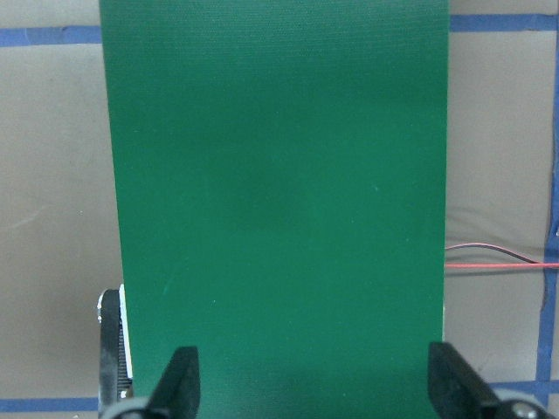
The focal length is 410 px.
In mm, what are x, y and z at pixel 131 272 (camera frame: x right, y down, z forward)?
(-68, 28, 183)

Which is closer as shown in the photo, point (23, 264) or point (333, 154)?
point (333, 154)

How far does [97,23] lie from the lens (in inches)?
9.35

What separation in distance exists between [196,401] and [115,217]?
0.15 meters

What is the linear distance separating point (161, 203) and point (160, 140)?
0.03 meters

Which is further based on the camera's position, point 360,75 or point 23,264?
point 23,264

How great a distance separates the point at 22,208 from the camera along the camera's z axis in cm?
25.3

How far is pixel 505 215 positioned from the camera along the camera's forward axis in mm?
254

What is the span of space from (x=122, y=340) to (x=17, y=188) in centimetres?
12.1

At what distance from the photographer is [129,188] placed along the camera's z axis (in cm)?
17.8

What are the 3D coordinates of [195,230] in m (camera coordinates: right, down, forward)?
(-0.038, 0.009, 0.181)

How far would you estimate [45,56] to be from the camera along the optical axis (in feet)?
0.79

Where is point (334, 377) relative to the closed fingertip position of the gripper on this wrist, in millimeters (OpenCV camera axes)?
(13, 21, 32)

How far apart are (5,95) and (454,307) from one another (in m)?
0.31

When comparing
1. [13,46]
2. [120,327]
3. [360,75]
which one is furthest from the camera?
[13,46]

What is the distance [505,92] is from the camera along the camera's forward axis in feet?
0.80

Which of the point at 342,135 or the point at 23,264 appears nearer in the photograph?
the point at 342,135

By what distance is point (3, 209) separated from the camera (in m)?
0.25

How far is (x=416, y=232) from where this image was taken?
0.593 feet

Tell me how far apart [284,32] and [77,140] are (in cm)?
15.1

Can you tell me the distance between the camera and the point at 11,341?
266 mm

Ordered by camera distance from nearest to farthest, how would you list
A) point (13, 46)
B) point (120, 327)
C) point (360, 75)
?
point (360, 75)
point (120, 327)
point (13, 46)

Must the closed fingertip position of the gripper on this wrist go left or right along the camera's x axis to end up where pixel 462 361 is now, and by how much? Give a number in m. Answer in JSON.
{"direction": "right", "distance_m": 0.046}

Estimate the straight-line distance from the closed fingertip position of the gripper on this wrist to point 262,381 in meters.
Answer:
0.04

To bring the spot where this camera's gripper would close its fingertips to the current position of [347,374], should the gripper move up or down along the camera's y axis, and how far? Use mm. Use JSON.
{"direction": "down", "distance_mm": 20}

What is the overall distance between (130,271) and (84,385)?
0.462ft

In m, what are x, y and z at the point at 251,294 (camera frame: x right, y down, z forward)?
(-0.014, 0.039, 0.186)
